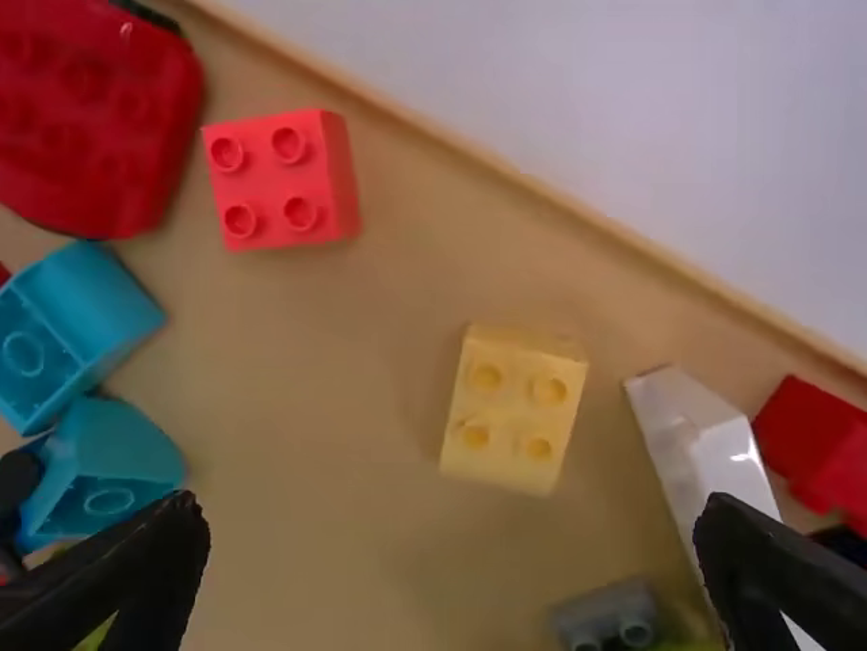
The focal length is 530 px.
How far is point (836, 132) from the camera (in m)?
0.13
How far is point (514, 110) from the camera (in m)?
0.14
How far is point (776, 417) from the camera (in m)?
0.14
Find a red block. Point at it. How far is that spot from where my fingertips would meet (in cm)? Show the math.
Where the fingertips would meet: pixel (447, 522), depth ≈ 9.5 cm
Red block: pixel (282, 178), depth ≈ 13.2 cm
Ahead = object depth - fingertip depth = 13.2 - 9.5 = 3.7 cm
Right of the fingertips ≈ -4.1 cm
Down from the fingertips ≈ -7.2 cm
Total distance = √(ahead² + right² + down²) = √(3.7² + (-4.1)² + (-7.2)²) = 9.1 cm
